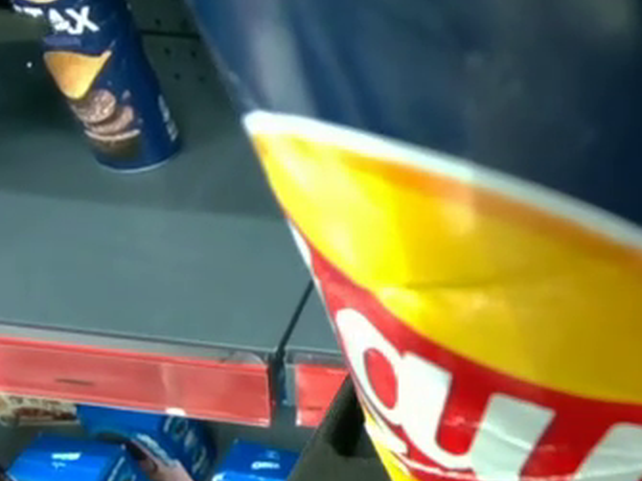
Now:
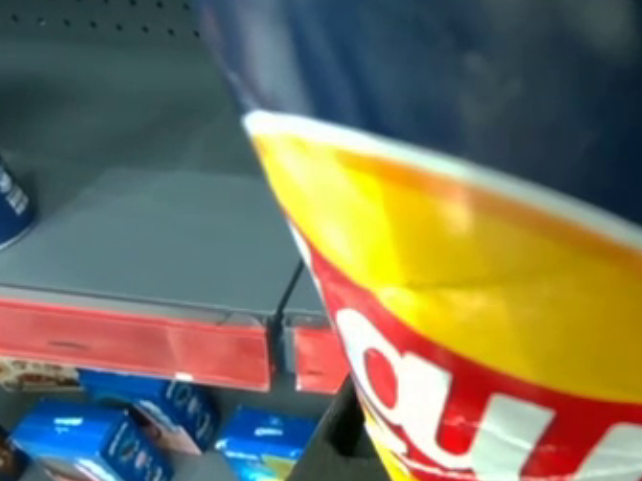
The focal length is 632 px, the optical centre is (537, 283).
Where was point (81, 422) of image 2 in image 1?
[78, 457]
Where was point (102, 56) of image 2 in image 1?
hidden
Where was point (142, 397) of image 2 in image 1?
[140, 431]
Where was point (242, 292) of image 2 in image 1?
[243, 330]
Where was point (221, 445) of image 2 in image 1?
[217, 479]
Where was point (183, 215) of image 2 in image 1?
[187, 255]
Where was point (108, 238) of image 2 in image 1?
[114, 278]
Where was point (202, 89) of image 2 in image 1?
[206, 131]
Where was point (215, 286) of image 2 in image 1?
[219, 324]
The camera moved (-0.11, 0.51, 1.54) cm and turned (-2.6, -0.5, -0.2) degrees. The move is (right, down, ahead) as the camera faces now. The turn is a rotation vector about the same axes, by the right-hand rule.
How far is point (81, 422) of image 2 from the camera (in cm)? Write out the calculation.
In image 1: (78, 457)
Lens distortion: too large to triangulate
Depth by eye ≈ 60.2 cm
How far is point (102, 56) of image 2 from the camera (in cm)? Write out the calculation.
In image 1: hidden, so can't triangulate
Depth by eye ≈ 53.6 cm
